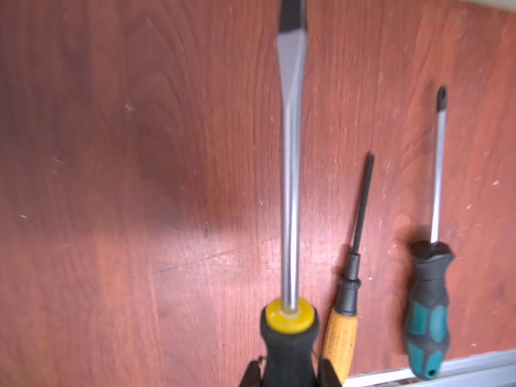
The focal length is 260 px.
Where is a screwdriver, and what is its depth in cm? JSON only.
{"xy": [426, 325], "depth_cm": 19.9}
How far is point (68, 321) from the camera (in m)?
0.165
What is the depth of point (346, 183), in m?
0.182
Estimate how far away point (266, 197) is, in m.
0.173
